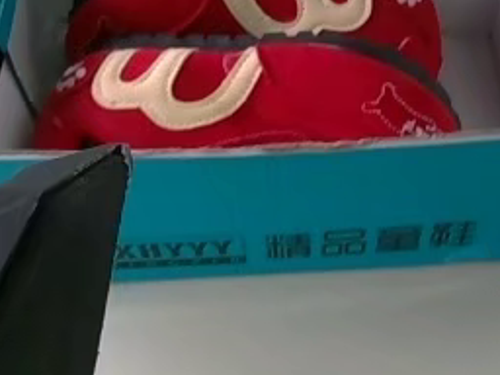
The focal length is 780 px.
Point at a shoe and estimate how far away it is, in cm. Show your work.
Location: (327, 88)
Edges: (52, 97), (441, 87)
Size in the image = sqrt((441 - 52)**2 + (97 - 87)**2) = 389 px
Real size ~ 14.5 cm
Depth = focal length * real size / size in the image = 780 * 14.5 / 389 = 29.1 cm
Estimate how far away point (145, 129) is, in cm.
26.7
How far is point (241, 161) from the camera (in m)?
0.232
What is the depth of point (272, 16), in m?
0.305
